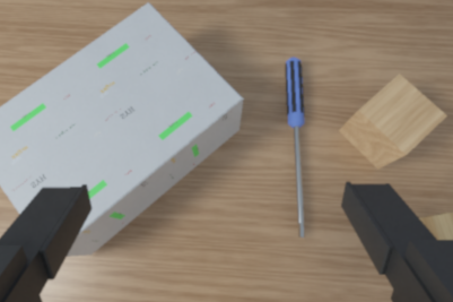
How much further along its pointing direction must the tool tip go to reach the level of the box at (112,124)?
9.4 centimeters ahead.
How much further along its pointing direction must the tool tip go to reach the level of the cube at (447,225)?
7.7 centimeters ahead.
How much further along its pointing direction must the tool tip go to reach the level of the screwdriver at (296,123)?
13.9 centimeters ahead.
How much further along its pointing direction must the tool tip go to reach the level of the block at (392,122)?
10.8 centimeters ahead.
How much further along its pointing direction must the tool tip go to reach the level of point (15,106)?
10.3 centimeters ahead.
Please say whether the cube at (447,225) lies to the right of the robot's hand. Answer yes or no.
yes
